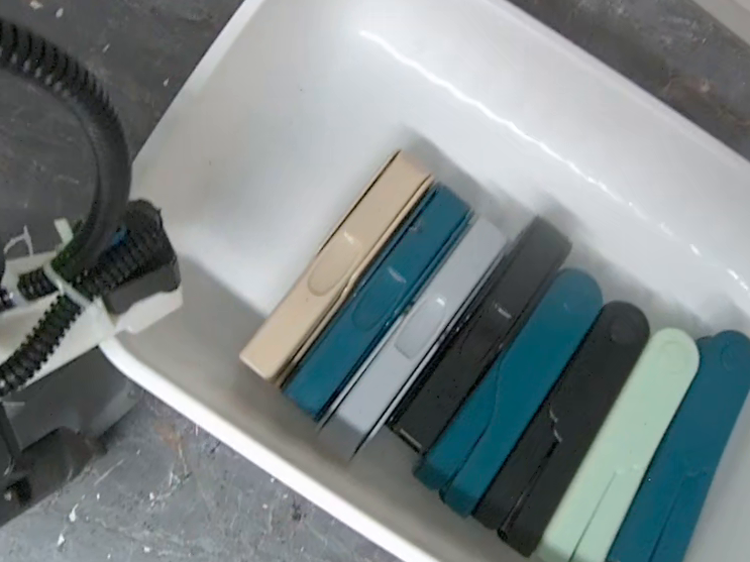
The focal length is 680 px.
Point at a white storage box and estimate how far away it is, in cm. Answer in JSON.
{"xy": [368, 54], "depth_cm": 39.8}
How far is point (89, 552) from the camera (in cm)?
34.8
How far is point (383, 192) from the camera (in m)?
0.361
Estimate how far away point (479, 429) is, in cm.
35.4
